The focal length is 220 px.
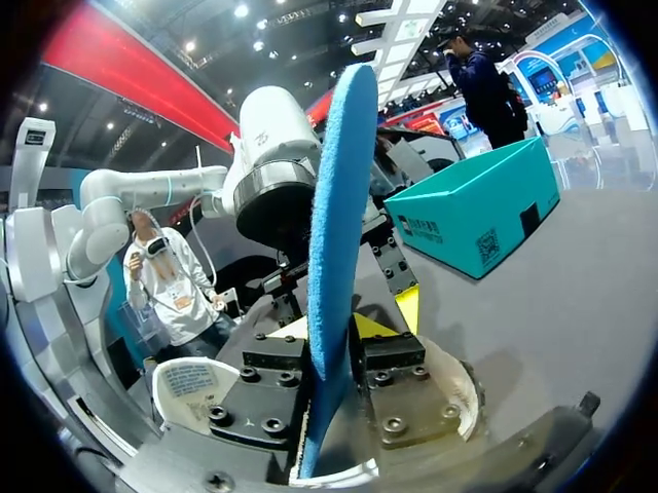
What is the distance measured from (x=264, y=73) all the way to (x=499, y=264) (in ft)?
20.804

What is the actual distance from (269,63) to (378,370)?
6.298 metres

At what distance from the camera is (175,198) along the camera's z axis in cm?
49.2

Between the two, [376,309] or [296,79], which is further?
[296,79]

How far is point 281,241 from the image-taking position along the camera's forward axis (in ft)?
0.600

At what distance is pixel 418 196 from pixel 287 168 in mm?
285

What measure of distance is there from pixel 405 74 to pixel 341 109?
26.923 ft

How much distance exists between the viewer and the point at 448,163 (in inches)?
98.62

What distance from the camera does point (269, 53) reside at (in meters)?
3.859

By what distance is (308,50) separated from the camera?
13.784ft

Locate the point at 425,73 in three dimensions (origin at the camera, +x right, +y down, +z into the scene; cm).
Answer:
(315.8, -565.0, 549.6)

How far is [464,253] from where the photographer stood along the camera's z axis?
28.8cm

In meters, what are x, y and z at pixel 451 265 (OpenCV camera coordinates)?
(0.213, 0.052, 0.351)

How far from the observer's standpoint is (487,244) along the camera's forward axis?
0.263 meters

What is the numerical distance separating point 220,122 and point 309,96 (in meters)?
2.828

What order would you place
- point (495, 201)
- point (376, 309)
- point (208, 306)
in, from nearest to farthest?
point (495, 201), point (376, 309), point (208, 306)

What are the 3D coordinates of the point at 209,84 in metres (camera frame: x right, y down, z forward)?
(-3.148, -3.841, 3.843)

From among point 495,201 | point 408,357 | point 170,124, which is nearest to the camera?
point 408,357

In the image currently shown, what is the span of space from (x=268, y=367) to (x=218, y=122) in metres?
6.611

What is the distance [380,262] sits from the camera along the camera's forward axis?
0.164 meters

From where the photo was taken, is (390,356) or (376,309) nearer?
(390,356)

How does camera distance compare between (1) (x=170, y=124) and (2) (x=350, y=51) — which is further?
(2) (x=350, y=51)

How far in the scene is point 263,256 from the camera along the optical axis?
2.546 meters
